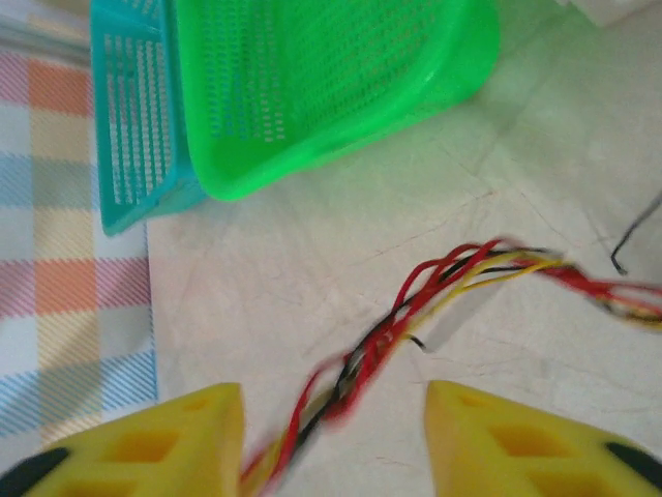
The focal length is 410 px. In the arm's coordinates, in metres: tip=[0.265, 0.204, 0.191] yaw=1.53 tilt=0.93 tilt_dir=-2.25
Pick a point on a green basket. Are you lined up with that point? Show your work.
Green basket: at (293, 83)
Where the gripper would land if lowered vertically: (582, 323)
Error right in the picture: about -0.230 m
Error up in the picture: about 0.207 m
Picture right, in the arm's axes = (cos(yaw), sin(yaw)) = (cos(1.53), sin(1.53)) = (0.041, 0.999)
Picture up, in the arm's axes = (-sin(yaw), cos(yaw)) = (-0.999, 0.041)
Move = error right * picture right + error up * picture up = -0.230 * (0.041, 0.999) + 0.207 * (-0.999, 0.041) = (-0.216, -0.221) m
Target = tip + move = (0.265, 0.204) + (-0.216, -0.221) = (0.049, -0.017) m
Length of the move = sqrt((-0.216)^2 + (-0.221)^2) = 0.309 m
Lined up (within 0.02 m)? 0.309 >= 0.02, so no
